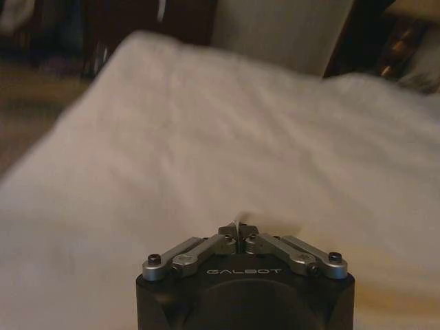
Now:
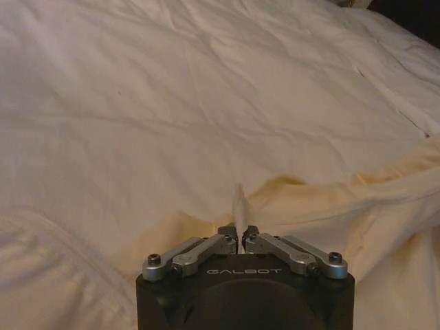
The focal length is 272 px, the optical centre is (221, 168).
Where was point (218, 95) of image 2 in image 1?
[335, 228]
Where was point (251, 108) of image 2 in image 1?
[372, 240]
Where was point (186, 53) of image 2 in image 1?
[296, 180]
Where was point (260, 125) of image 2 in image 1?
[389, 263]
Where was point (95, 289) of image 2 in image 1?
out of view
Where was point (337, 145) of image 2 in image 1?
out of view
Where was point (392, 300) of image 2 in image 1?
out of view
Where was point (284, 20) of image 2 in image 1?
[374, 120]
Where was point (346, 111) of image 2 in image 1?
out of view
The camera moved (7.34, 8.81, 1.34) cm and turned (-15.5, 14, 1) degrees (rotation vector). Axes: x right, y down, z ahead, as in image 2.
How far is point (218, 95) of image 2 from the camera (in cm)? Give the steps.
In image 1: (335, 228)
Lens distortion: small
With the camera's turn undone = (335, 228) rotated by (15.5, -14, -1) degrees = (261, 150)
Parallax in y = 150 - 95 = 55 px
Pixels from centre = 150 - 168 = -18 px
Depth = (focal length * move down - pixels from centre * move ahead) / parallax = (272 * 8.81 - (-18) * 1.34) / 55 = (2396.32 - (-24.12)) / 55 = 2420.44 / 55 = 44.0 cm
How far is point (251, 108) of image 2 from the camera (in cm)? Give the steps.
In image 1: (372, 240)
Lens distortion: small
With the camera's turn undone = (372, 240) rotated by (15.5, -14, -1) degrees = (291, 160)
Parallax in y = 160 - 108 = 52 px
Pixels from centre = 160 - 168 = -8 px
Depth = (focal length * move down - pixels from centre * move ahead) / parallax = (272 * 8.81 - (-8) * 1.34) / 52 = (2396.32 - (-10.72)) / 52 = 2407.04 / 52 = 46.3 cm
